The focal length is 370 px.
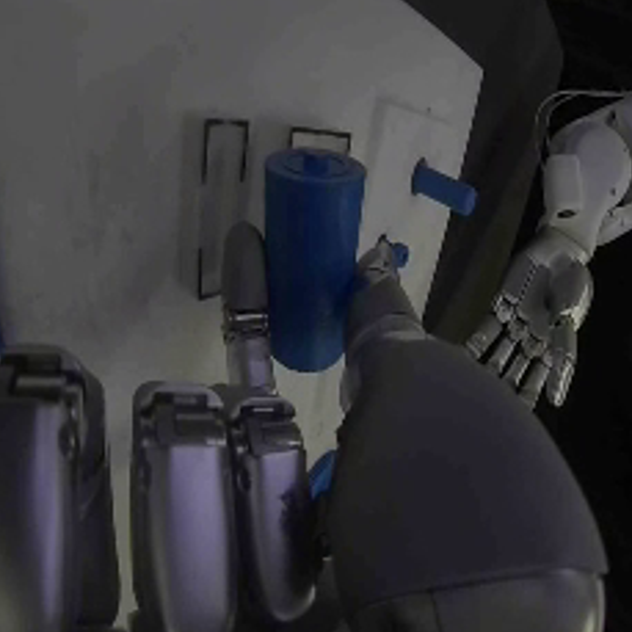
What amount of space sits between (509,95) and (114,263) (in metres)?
0.429

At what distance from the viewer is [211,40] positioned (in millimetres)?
119

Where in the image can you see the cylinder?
[307,252]

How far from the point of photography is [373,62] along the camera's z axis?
18.7 centimetres

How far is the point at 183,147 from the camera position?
0.127 metres

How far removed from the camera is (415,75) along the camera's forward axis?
21.8 centimetres

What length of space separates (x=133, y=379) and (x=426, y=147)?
0.223 metres

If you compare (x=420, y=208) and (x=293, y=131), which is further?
(x=420, y=208)

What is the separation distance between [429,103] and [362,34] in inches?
3.47

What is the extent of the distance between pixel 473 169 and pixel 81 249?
0.359 m

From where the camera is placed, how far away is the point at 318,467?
0.300m

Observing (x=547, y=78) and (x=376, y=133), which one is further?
(x=547, y=78)

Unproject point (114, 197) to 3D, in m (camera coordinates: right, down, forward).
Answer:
(-0.068, -0.033, 0.113)

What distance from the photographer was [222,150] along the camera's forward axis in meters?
0.131

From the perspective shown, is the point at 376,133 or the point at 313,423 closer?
the point at 376,133

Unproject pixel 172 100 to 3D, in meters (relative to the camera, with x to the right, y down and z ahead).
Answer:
(-0.050, -0.061, 0.117)

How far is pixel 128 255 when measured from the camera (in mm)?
125

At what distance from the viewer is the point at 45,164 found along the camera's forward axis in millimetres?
92
